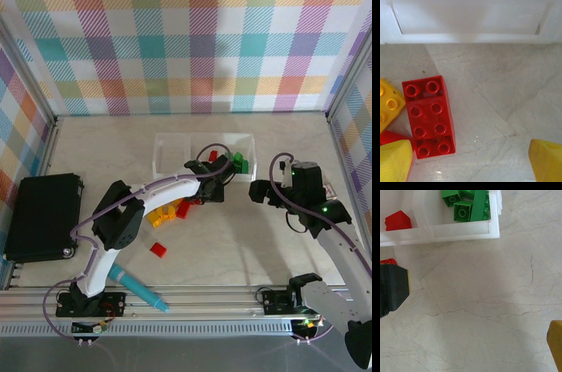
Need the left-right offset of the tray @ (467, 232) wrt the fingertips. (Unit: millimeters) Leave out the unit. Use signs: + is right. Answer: 15
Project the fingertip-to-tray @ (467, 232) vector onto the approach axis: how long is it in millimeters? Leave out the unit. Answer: 204
